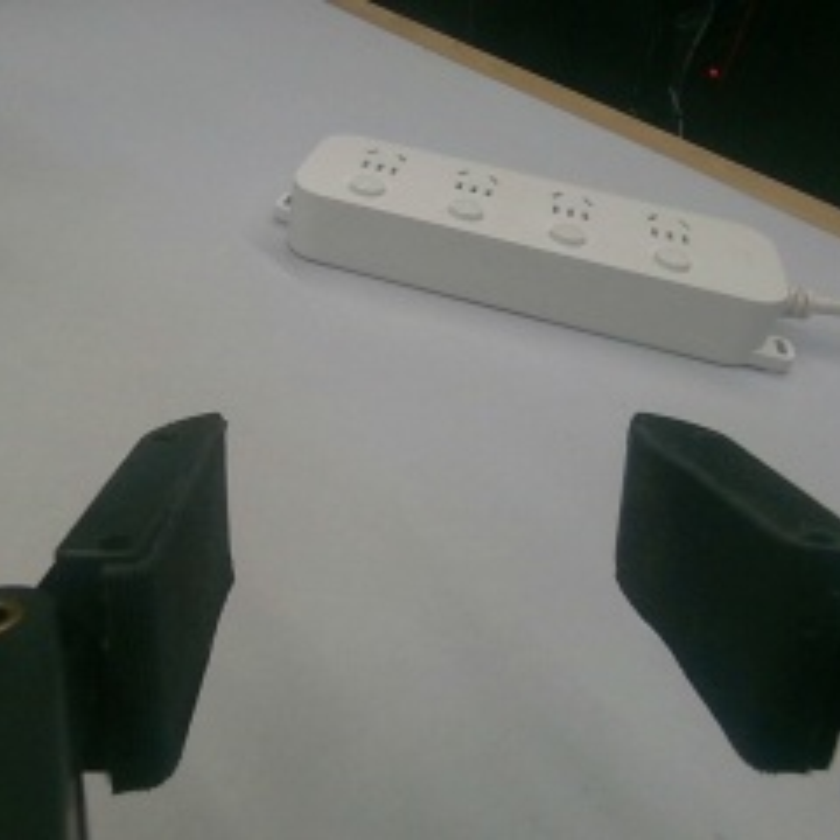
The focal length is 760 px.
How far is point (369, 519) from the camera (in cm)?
22.4
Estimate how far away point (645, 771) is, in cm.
17.7
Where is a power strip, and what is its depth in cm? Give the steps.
Pixel: (656, 274)
Edge pixels: (294, 185), (783, 307)
Size in the image = √((783 − 294)² + (307 − 185)²) = 504 px
Real size ≈ 19.4 cm
Depth = focal length × real size / size in the image = 760 × 19.4 / 504 = 29.3 cm
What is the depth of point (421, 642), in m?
0.20
